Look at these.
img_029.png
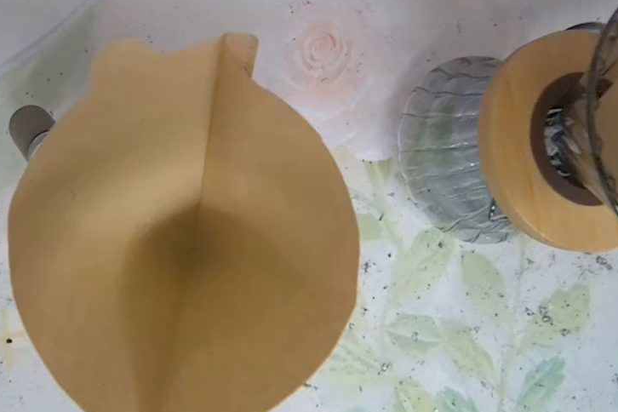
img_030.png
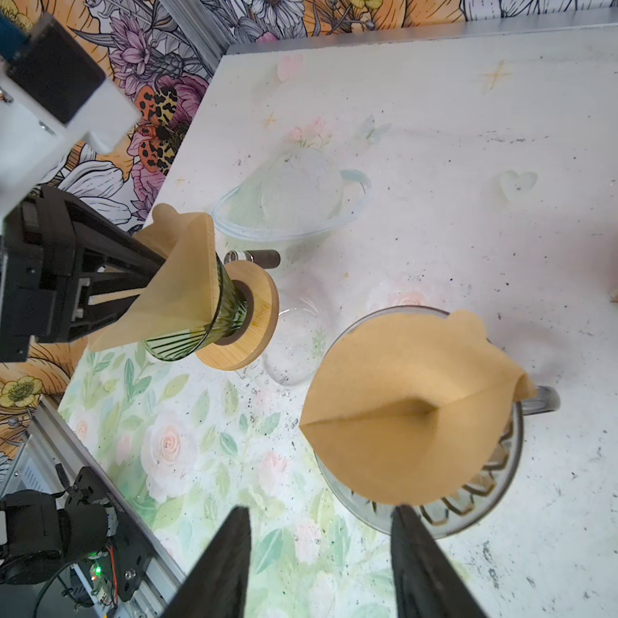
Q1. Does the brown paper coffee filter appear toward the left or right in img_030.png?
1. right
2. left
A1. 1

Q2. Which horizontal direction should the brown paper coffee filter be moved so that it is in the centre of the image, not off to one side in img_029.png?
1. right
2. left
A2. 1

